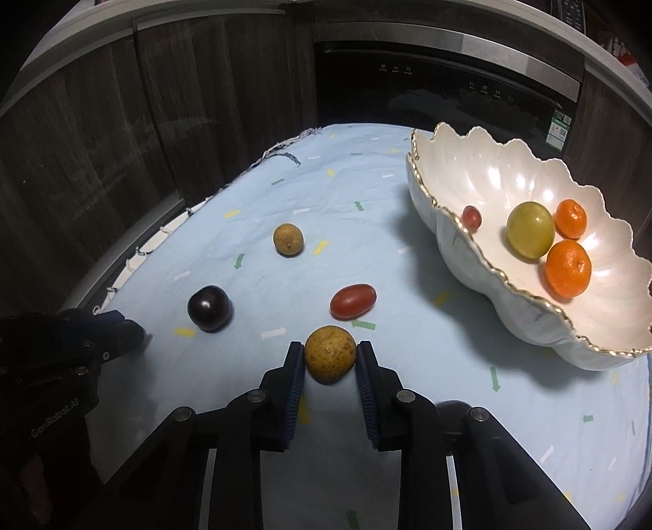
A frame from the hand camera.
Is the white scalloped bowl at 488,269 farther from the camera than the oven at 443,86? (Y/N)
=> N
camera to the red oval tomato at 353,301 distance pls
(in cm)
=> roughly 14.5 cm
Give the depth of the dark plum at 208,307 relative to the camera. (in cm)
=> roughly 13.7 cm
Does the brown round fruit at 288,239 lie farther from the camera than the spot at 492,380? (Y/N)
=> Y
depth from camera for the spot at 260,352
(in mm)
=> roughly 137 mm
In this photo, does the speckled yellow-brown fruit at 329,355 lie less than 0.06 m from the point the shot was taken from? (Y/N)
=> N
